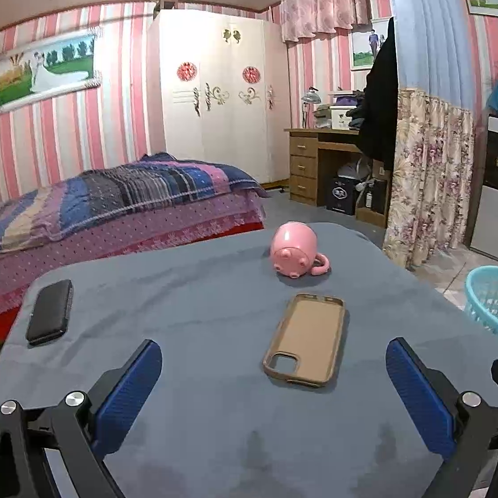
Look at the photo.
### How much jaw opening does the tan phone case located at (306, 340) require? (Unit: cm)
~8.4cm

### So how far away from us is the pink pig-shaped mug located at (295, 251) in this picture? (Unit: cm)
~42.7cm

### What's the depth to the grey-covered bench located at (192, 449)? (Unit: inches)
~7.8in

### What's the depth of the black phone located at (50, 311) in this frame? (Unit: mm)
~340mm

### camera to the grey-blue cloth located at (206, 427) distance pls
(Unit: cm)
~22.2cm

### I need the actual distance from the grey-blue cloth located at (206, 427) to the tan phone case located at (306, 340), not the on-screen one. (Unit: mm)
~156mm

